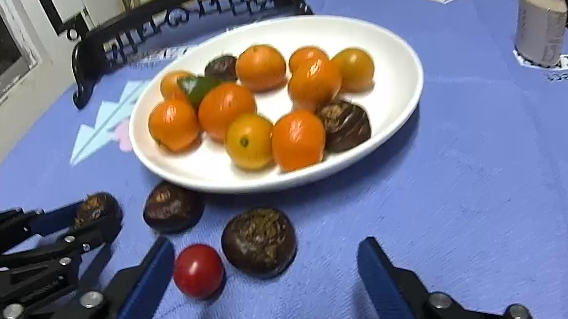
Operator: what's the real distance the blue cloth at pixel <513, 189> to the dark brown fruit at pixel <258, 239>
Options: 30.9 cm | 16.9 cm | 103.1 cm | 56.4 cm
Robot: 16.9 cm
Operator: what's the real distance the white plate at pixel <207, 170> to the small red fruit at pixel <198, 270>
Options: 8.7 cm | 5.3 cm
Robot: 8.7 cm
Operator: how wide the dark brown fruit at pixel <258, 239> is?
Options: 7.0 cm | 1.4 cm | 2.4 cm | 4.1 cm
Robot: 4.1 cm
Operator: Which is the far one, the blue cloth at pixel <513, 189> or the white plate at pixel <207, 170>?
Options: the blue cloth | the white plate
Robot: the white plate
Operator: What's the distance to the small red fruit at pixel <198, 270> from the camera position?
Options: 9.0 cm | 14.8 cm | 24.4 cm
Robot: 14.8 cm
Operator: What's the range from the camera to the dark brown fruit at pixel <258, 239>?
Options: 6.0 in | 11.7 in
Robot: 6.0 in
